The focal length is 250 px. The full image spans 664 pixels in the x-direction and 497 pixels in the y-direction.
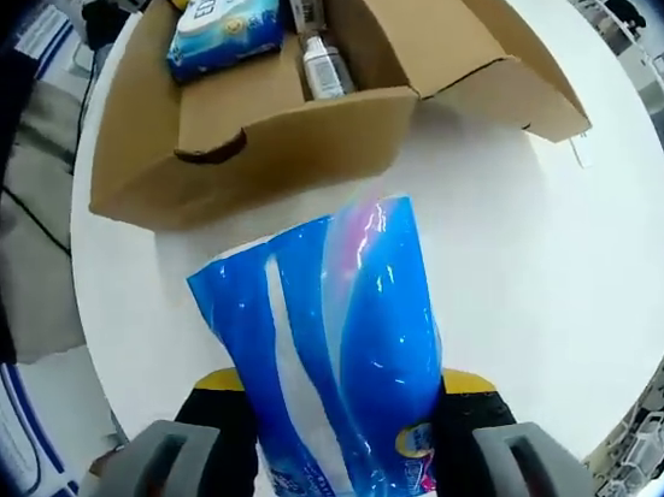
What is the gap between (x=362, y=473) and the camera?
6.5cm

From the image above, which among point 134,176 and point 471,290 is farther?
point 471,290

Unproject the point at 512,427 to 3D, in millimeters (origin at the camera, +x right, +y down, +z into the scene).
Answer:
(53, 53, 46)

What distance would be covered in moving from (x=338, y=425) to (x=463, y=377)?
0.170 ft

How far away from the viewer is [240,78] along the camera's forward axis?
172 millimetres

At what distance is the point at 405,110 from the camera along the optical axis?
0.269ft

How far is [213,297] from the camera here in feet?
0.25

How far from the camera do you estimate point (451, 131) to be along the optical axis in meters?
0.16

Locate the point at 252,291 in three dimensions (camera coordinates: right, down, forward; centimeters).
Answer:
(-2.4, 1.3, 7.5)

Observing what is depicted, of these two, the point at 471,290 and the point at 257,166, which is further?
the point at 471,290

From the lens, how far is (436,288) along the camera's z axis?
15.7 cm

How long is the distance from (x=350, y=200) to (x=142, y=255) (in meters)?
0.17

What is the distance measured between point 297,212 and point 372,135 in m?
0.08

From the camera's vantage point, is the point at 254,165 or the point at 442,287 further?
the point at 442,287

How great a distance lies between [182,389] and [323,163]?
0.20 meters

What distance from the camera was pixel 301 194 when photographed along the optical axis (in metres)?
0.16

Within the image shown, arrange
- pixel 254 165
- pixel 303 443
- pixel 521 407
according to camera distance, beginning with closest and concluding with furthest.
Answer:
1. pixel 303 443
2. pixel 254 165
3. pixel 521 407

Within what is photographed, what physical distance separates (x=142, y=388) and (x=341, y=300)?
0.762 ft

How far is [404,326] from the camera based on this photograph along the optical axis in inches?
2.77

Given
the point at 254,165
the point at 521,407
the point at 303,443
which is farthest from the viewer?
the point at 521,407

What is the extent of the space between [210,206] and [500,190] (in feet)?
0.66

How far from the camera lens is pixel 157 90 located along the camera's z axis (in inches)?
5.37

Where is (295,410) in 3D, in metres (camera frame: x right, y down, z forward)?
(-0.012, 0.053, 0.070)
